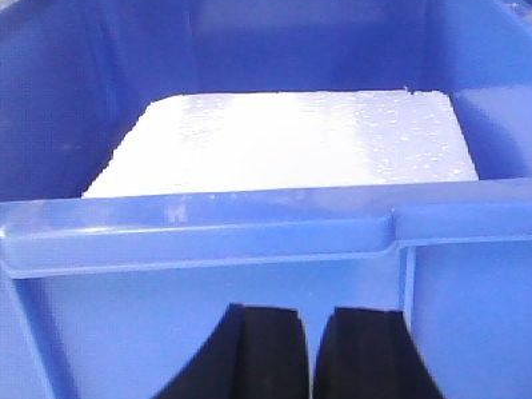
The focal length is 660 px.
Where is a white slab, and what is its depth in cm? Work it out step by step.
Pixel: (284, 144)
Edge pixels: (116, 147), (462, 133)
Apparent size = √((462 - 116)² + (147 - 133)²) = 346 px
Actual size ≈ 25.4 cm
Depth = focal length · actual size / apparent size = 660 · 25.4 / 346 = 48.5 cm
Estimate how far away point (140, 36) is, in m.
0.645
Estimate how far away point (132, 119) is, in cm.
67.3
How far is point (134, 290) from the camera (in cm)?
23.4
